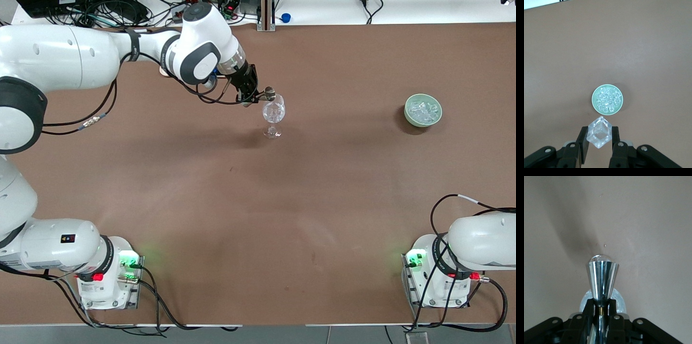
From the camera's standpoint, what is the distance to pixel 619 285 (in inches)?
15.03

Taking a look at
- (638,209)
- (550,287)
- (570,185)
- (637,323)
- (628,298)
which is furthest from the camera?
(628,298)

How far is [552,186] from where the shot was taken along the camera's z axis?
26.3cm

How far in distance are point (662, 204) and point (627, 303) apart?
28.6 cm

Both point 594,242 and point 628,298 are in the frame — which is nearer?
point 594,242

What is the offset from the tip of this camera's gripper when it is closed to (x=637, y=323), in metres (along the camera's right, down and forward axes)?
(0.032, -0.013, -0.055)

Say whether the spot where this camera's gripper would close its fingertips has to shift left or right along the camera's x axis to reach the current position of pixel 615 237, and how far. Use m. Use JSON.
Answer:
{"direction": "right", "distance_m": 0.026}

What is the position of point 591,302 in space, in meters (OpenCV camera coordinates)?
(-0.018, 0.048, 0.152)

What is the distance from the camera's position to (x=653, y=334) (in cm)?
9.4

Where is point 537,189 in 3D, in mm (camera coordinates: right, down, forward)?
(-137, -138, 264)

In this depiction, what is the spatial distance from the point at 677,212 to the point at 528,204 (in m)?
0.315

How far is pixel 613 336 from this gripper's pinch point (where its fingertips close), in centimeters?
7.9

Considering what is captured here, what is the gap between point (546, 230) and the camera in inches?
11.88

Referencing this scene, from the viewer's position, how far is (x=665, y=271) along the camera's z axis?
368mm

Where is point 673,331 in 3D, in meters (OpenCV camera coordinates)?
(0.244, 0.265, 0.492)

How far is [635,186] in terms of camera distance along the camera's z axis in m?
0.271

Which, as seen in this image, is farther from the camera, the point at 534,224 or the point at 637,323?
the point at 534,224

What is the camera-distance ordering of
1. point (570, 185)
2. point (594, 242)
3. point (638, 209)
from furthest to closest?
point (594, 242) > point (638, 209) > point (570, 185)

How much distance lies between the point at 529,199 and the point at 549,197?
4.1cm

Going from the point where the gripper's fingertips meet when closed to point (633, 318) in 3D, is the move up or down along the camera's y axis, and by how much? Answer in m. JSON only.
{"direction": "down", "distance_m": 0.133}

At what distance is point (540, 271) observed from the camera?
34.7cm

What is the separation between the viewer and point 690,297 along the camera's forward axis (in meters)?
0.417

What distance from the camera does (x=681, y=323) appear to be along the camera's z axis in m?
0.473

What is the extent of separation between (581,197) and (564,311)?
1.076ft

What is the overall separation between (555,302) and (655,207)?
367 millimetres

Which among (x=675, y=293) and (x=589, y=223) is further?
(x=675, y=293)

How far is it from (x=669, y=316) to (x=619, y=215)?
37.8 cm
